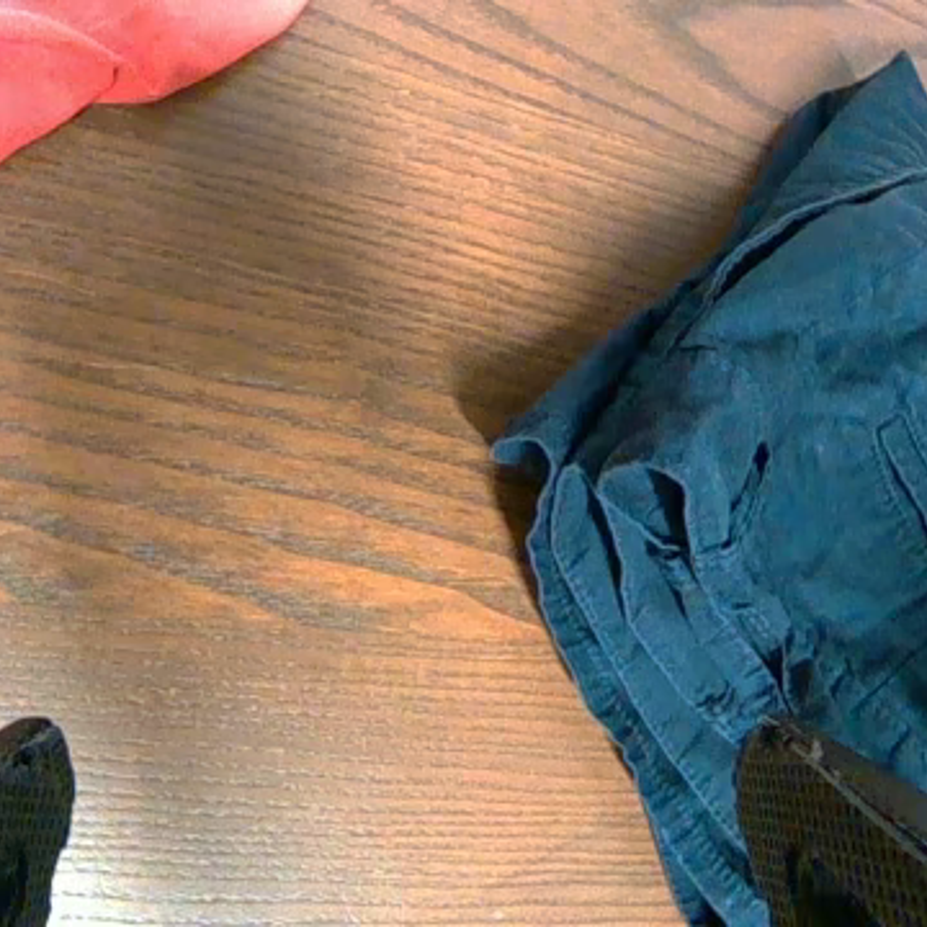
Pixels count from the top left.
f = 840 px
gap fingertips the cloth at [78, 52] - 23.0 centimeters
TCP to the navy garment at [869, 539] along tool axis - 17.8 centimeters
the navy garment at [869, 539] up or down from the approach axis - down
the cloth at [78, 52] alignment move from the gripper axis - left 9.5 centimeters, then up 7.4 centimeters
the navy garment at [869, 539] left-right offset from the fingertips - right 16.0 centimeters
